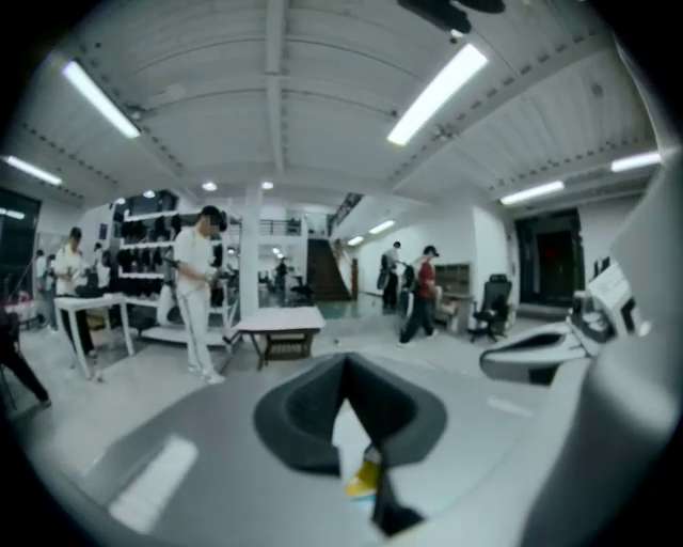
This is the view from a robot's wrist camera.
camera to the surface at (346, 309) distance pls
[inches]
Close to 132.4 in.
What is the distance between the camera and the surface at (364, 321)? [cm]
Looks like 271.8 cm.
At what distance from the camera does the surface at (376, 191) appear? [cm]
Estimated at 269.5 cm.
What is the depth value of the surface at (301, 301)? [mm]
The camera is 3758 mm from the surface at (301, 301).
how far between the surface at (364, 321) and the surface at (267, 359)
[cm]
They're about 185.4 cm apart.
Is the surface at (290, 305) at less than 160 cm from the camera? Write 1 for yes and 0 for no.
0
